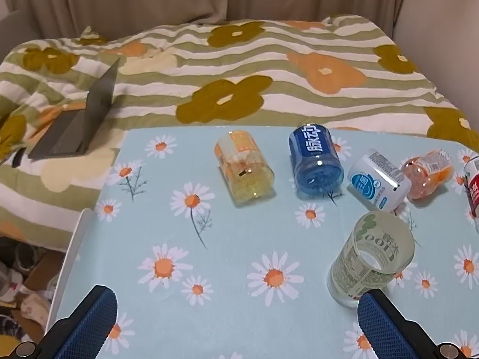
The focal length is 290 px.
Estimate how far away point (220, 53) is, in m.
1.035
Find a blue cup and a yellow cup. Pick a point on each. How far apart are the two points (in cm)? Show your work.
Blue cup: pixel (314, 160), depth ≈ 34.8 cm
Yellow cup: pixel (243, 169), depth ≈ 34.7 cm
Gap in the image plane ≈ 9.1 cm
Depth gap = 34.8 - 34.7 = 0.1 cm
Total distance = √(gap in the image plane² + depth gap²) = √(9.1² + 0.1²) = 9.1 cm
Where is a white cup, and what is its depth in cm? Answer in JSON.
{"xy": [378, 181], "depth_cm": 33.7}
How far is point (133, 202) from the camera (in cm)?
39.4
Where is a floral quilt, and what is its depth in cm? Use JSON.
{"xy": [241, 62], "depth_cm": 94.8}
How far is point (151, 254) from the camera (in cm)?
34.7
